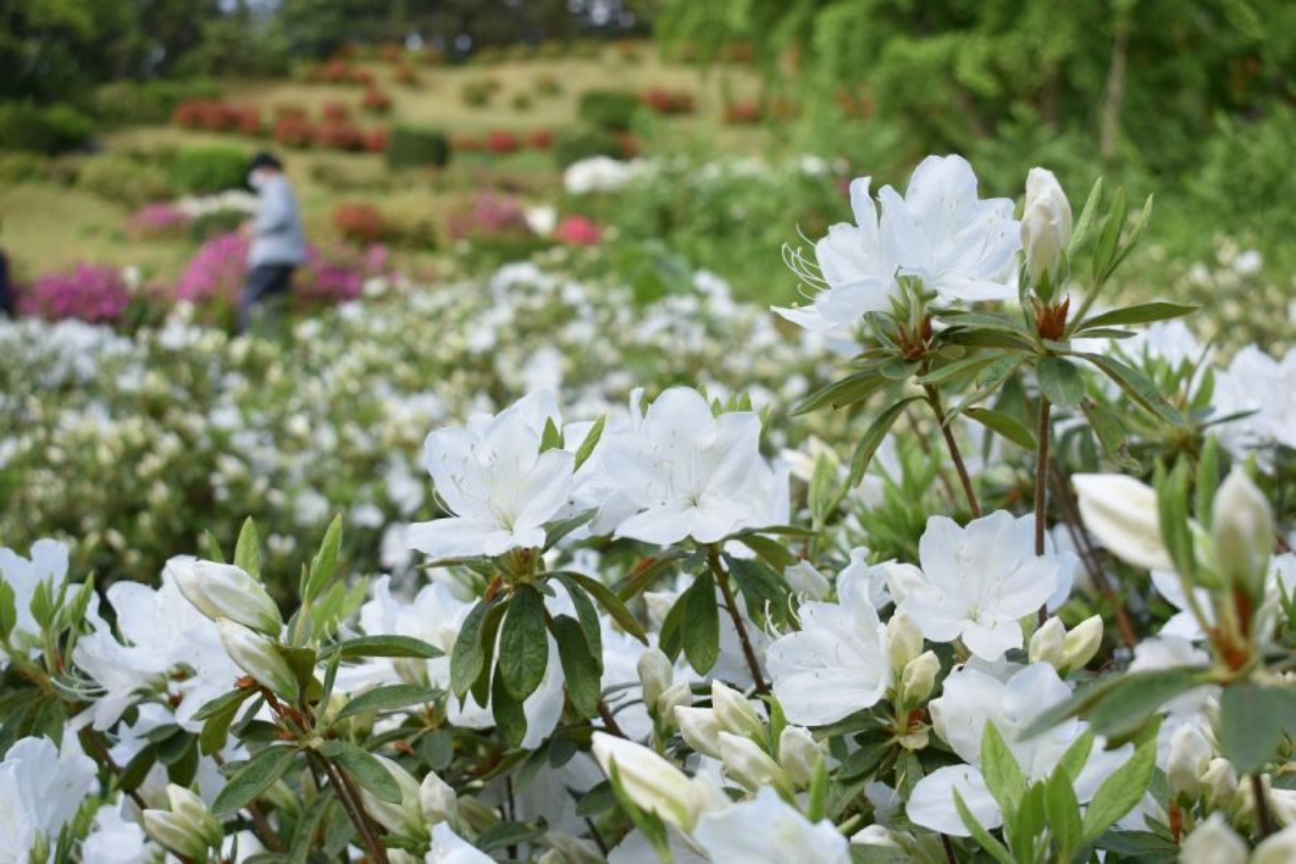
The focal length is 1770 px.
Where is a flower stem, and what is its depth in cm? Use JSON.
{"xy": [1041, 481], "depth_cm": 75.1}
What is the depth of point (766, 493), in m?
0.805
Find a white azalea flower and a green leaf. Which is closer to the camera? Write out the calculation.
White azalea flower: pixel (1010, 720), depth ≈ 65.4 cm
Green leaf: pixel (1136, 314), depth ≈ 73.7 cm
Comparison: 65.4 < 73.7
Closer to the camera: white azalea flower
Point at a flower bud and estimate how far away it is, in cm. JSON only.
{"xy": [1242, 533], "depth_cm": 53.1}
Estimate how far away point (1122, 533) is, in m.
0.554
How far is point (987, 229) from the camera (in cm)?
73.8
